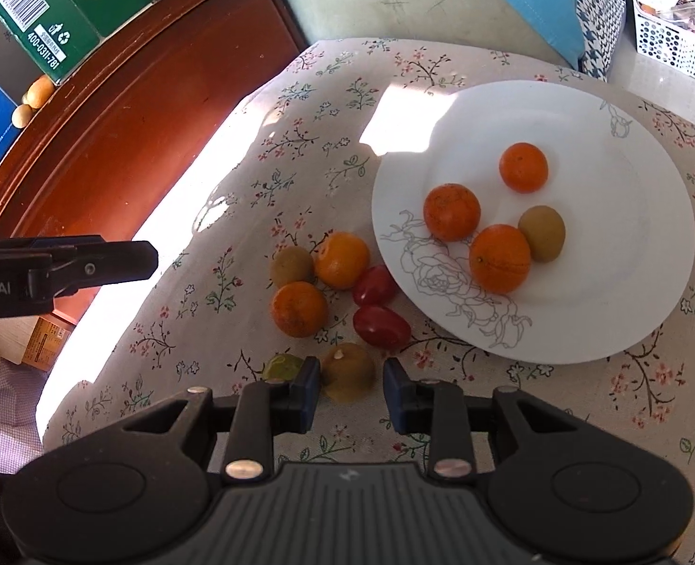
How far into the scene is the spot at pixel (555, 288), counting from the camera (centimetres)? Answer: 15.9 cm or so.
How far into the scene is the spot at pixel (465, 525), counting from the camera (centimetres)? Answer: 4.2 cm or so.
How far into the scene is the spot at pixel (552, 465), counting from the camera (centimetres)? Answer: 5.1 cm or so.
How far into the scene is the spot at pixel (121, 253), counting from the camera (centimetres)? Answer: 12.7 cm or so.
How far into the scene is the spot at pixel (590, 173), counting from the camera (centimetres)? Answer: 17.5 cm or so.
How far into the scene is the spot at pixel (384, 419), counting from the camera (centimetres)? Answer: 16.7 cm or so.
